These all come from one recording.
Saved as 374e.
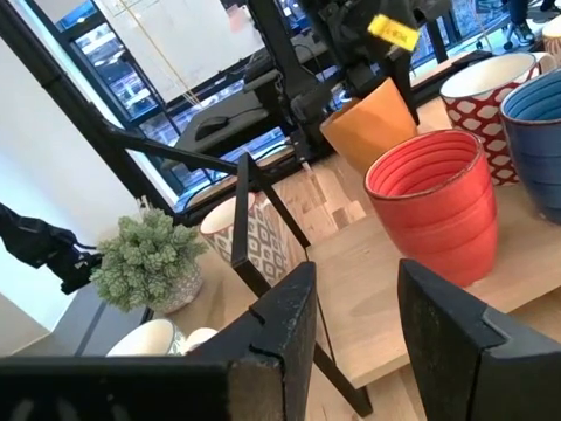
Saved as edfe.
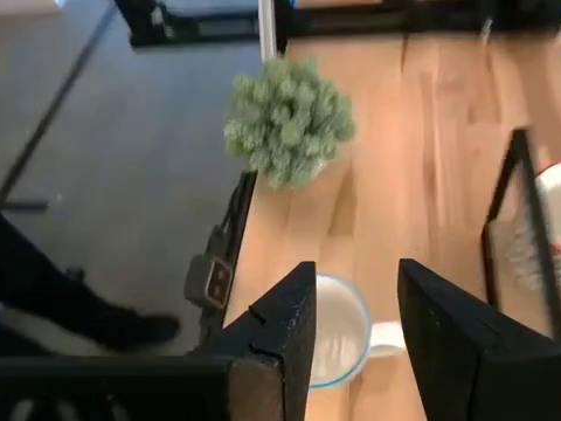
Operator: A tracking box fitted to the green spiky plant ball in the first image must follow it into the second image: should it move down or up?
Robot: up
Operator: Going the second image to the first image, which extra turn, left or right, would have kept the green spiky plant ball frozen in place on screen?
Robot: left
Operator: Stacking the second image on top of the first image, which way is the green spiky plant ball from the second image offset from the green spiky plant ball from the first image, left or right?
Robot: right
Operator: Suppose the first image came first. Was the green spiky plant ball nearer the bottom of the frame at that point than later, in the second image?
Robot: yes
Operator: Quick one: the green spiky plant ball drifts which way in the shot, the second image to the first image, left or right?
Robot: left
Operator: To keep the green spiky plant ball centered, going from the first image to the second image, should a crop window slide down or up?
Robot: up
